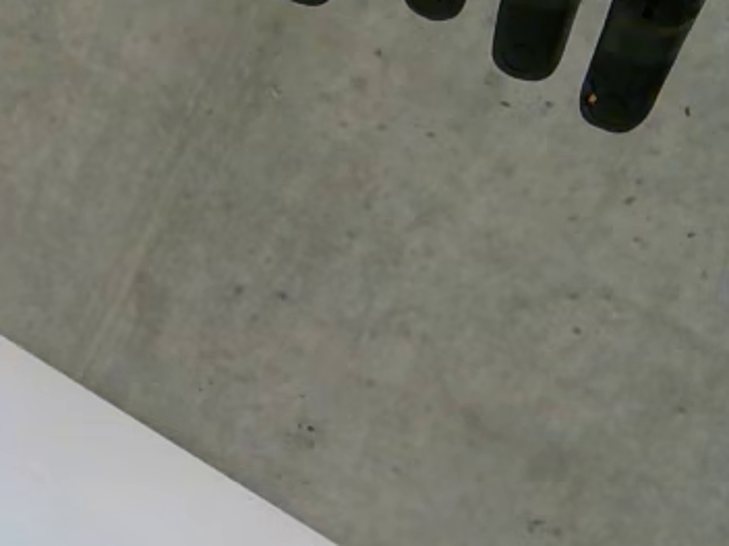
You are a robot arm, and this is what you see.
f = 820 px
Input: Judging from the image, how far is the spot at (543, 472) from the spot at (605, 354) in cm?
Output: 10.9cm
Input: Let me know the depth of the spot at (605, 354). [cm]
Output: 66.4cm
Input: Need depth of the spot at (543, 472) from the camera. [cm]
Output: 67.9cm
